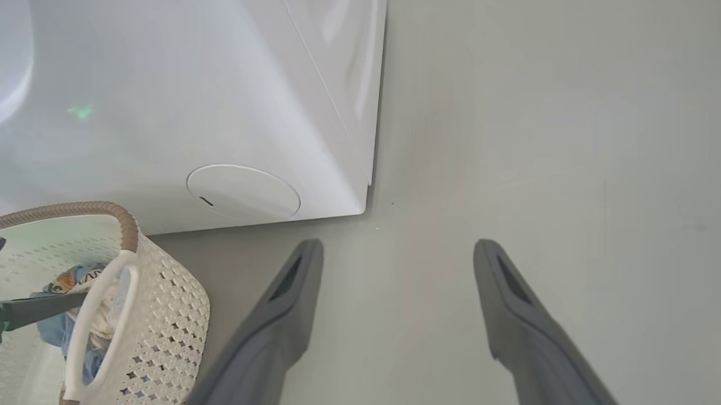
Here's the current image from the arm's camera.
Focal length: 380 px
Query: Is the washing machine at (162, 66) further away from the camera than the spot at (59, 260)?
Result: Nope
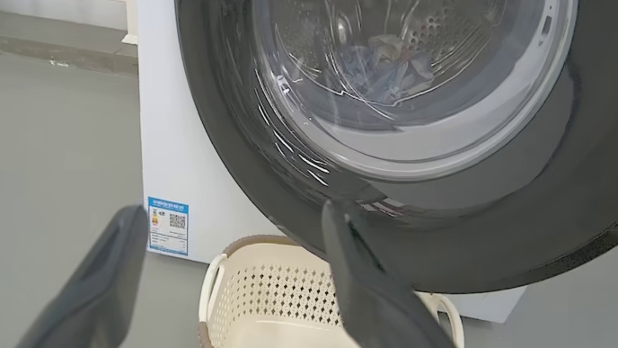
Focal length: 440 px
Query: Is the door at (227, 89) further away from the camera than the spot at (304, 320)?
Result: Nope
